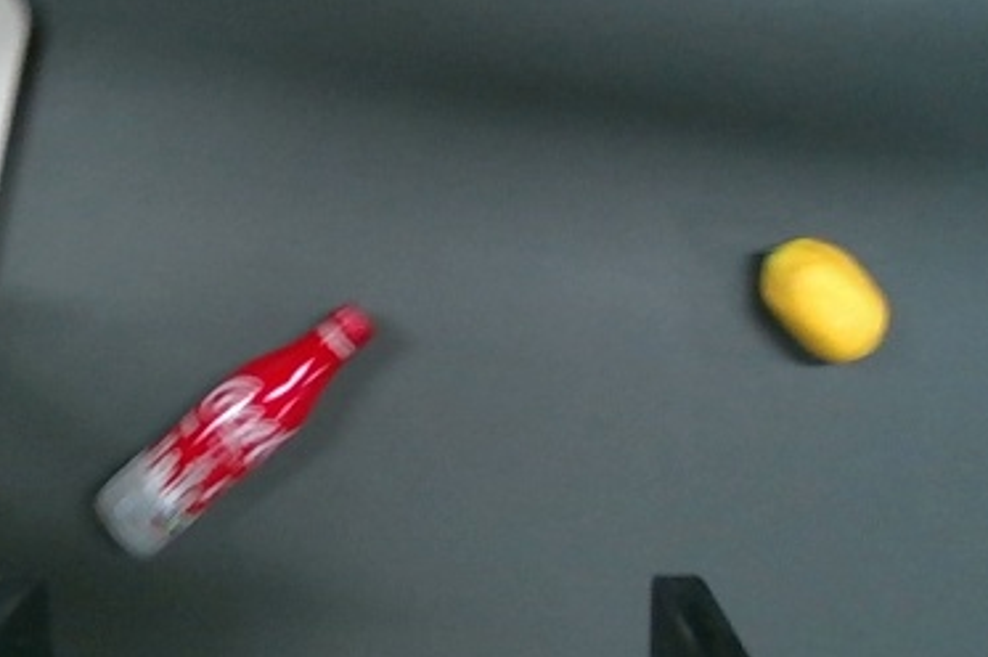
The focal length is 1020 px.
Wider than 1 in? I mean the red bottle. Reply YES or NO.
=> YES
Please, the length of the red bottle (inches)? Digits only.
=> 8.0
